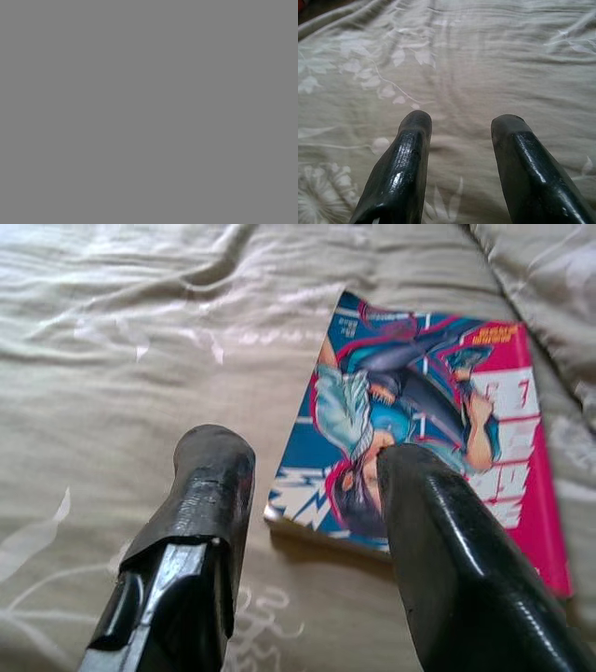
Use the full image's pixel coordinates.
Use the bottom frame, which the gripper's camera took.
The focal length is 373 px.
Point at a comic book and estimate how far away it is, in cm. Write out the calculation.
Position in the image: (436, 429)
Opposite edges: (298, 410), (548, 462)
Apparent size = sqrt((548 - 298)^2 + (462 - 410)^2) = 255 px
Physical size ≈ 14.7 cm
Depth = focal length * physical size / apparent size = 373 * 14.7 / 255 = 21.5 cm
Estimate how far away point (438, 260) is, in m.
0.370
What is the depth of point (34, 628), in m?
0.162
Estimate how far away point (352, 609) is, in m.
0.166
